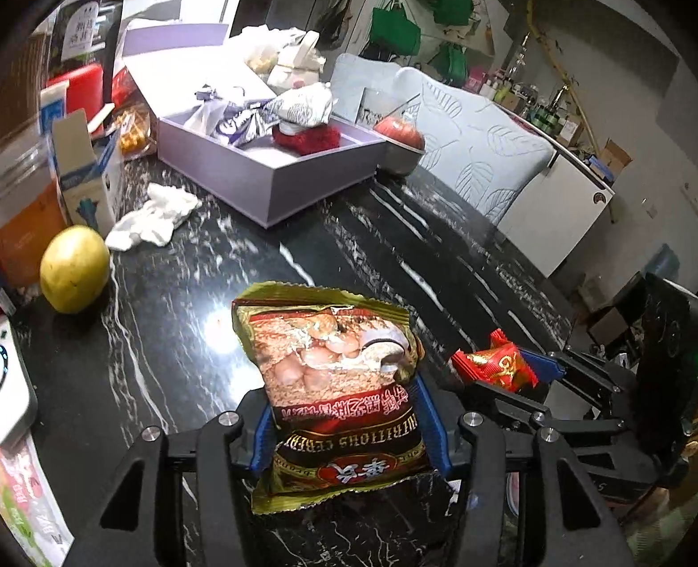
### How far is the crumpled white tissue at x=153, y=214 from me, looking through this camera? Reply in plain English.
In this image, the depth of the crumpled white tissue at x=153, y=214 is roughly 18.1 centimetres.

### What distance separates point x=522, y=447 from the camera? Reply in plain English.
Point x=522, y=447 appears at a camera distance of 6.1 centimetres.

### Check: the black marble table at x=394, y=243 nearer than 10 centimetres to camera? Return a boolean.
false

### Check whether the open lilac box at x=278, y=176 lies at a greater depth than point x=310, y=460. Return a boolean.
true

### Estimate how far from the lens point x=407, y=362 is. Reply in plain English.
The camera sees point x=407, y=362 at a depth of 9.0 centimetres.

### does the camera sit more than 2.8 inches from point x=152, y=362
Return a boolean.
true

